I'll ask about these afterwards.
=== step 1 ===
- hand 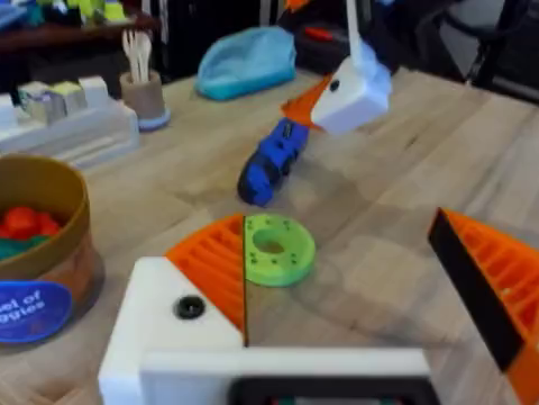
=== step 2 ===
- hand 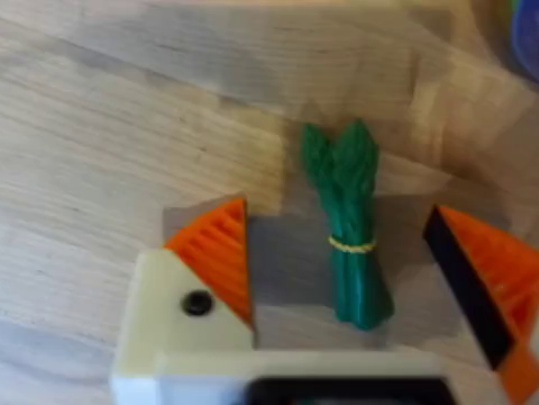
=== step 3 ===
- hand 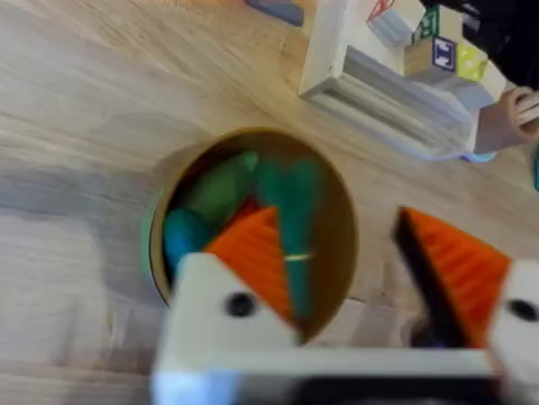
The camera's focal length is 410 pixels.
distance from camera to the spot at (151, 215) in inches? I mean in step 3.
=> Around 11.8 inches.
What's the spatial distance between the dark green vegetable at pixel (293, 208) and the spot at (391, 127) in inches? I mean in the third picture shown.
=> Looks like 6.9 inches.
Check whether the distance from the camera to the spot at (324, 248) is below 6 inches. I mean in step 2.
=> no
